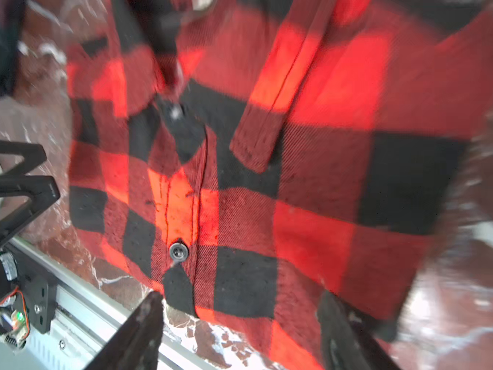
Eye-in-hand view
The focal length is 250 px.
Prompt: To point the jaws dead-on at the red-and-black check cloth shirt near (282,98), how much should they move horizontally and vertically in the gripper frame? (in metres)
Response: right 0.022 m; up 0.060 m

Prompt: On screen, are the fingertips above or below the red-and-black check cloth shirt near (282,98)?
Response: below

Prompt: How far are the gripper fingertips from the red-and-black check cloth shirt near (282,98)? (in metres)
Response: 0.084 m

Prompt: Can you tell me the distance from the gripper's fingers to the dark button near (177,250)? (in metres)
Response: 0.071 m

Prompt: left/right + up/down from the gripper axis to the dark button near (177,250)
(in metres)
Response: left 0.036 m; down 0.029 m

